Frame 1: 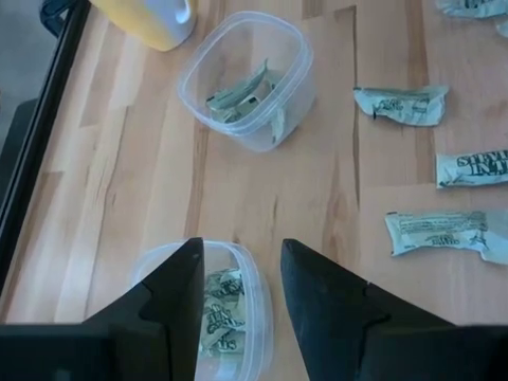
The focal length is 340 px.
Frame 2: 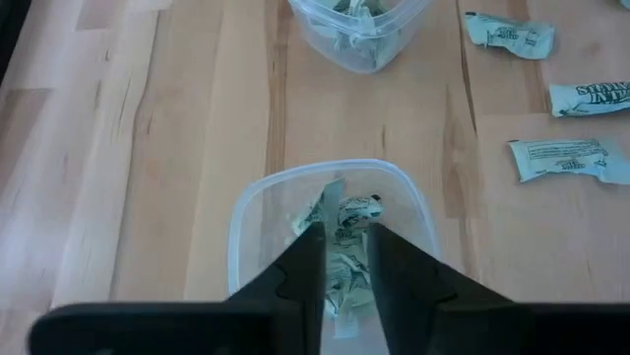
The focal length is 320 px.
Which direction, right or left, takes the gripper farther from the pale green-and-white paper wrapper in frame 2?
left

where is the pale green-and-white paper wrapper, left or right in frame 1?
right

